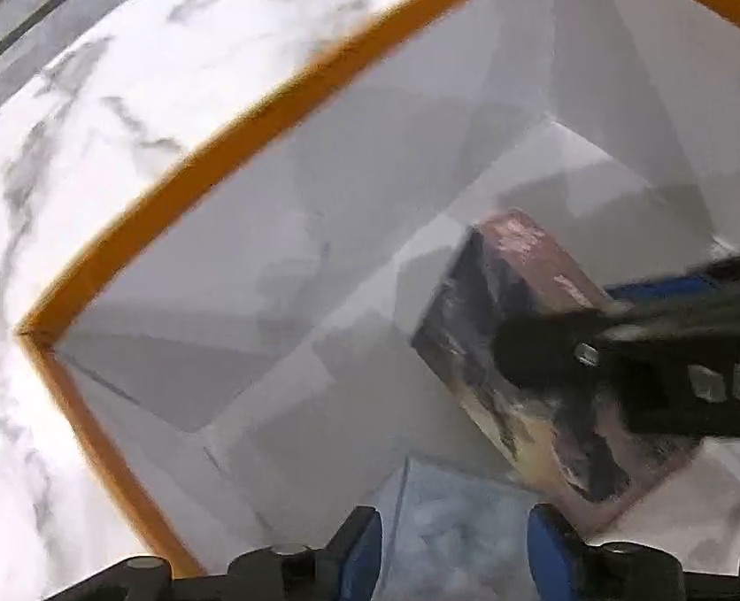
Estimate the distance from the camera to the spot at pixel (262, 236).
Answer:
19.9 centimetres
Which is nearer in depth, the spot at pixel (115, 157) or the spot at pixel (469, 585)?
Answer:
the spot at pixel (469, 585)
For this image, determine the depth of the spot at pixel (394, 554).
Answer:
12.7 centimetres
